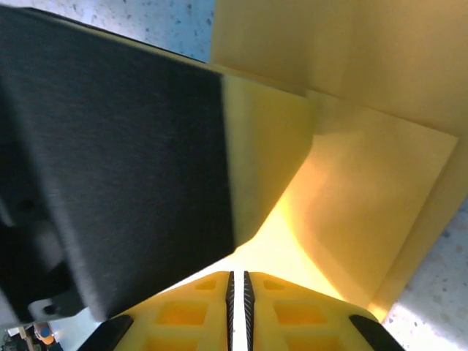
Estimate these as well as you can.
Is the black block at column 110, row 168 less than 1.7 in from where the fingers end?
no
